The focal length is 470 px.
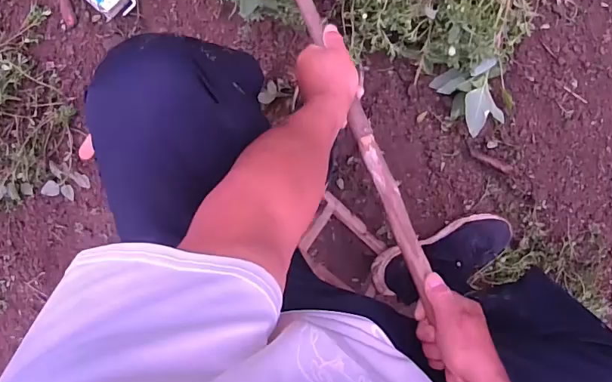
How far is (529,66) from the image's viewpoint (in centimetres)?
71.3

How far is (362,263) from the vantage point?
868 mm

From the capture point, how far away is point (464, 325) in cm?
43.8

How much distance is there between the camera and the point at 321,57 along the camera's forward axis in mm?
536

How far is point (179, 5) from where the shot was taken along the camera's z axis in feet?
2.470

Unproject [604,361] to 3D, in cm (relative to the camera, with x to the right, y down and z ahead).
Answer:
(35.4, 21.4, 44.4)

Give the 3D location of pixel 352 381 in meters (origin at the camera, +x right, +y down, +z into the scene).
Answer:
(0.030, 0.127, 0.288)

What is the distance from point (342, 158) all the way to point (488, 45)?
0.317 metres

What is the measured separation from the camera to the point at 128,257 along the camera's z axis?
0.251m

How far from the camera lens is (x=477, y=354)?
0.423 meters

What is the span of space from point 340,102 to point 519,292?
389mm

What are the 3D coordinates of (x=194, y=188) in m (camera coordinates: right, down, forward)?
(-0.087, -0.001, 0.358)

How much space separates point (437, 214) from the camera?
2.709ft

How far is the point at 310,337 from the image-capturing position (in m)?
0.282
